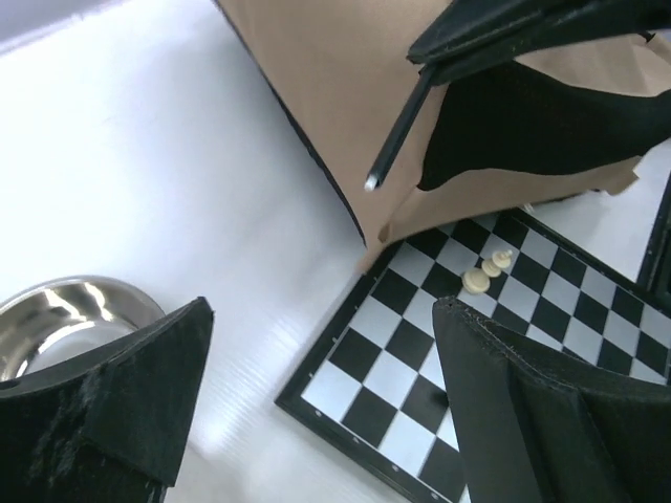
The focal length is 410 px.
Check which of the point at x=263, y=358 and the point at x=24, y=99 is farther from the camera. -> the point at x=24, y=99
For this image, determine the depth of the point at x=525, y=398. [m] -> approx. 0.075 meters
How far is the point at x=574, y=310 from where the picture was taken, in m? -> approx. 0.409 meters
